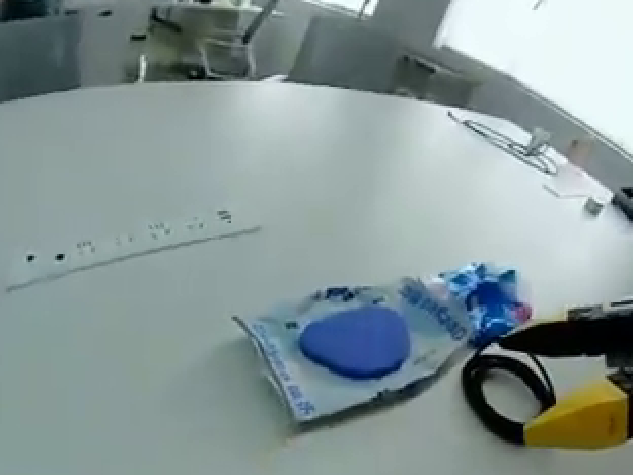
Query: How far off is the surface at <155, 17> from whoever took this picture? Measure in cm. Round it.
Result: 481 cm
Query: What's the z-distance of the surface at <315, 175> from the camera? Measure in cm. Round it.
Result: 66 cm
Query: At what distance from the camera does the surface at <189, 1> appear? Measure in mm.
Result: 2755 mm
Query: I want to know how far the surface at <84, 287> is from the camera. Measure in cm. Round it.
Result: 35 cm
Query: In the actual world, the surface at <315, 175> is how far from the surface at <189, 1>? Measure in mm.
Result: 2872 mm
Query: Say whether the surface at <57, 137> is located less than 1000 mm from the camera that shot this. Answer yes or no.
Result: yes
